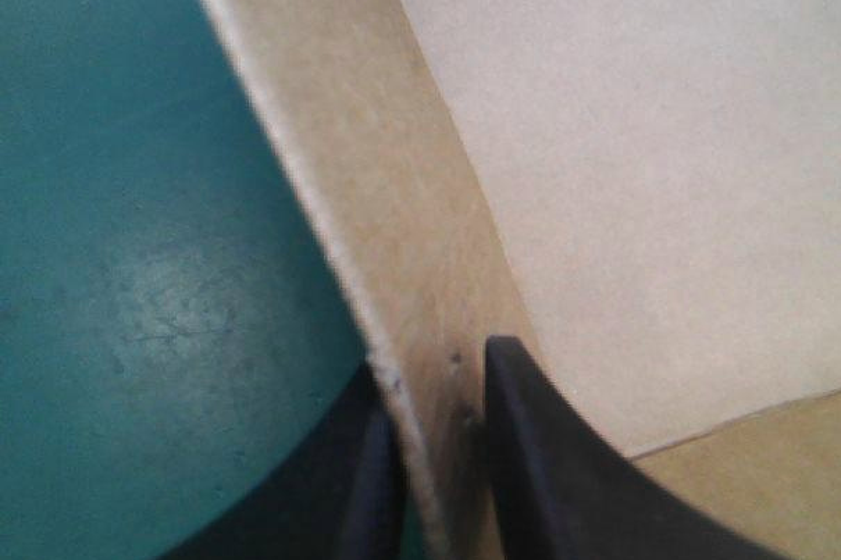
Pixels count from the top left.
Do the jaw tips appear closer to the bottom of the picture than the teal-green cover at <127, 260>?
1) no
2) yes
2
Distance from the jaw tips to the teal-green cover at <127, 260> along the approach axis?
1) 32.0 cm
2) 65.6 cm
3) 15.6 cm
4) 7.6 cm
4
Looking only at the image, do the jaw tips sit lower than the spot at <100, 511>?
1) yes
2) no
2
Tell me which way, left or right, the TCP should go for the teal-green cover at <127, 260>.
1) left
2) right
1
